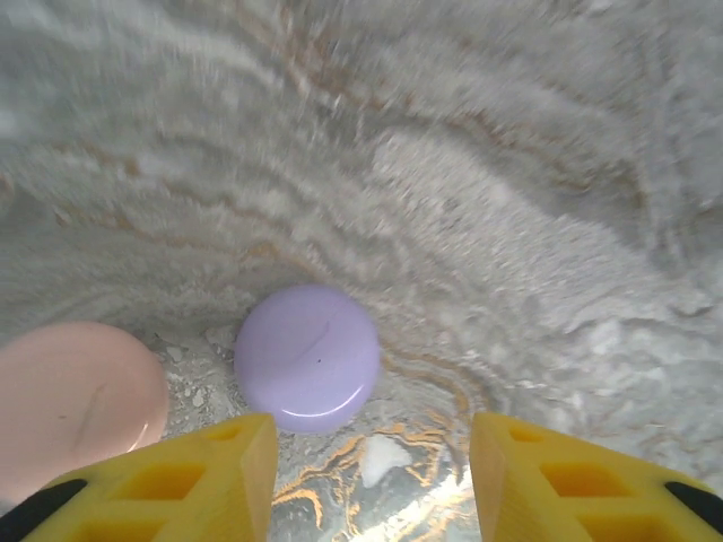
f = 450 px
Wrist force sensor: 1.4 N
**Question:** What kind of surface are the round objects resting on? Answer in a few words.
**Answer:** A grey marble-patterned surface

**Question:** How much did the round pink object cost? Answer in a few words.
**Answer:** I can't tell its price.

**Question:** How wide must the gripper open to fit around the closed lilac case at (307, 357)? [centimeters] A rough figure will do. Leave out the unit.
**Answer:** 5

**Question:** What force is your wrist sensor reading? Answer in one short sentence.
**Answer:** My wrist force sensor reads 1.4 N.

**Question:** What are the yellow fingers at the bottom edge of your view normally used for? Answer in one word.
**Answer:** Gripping

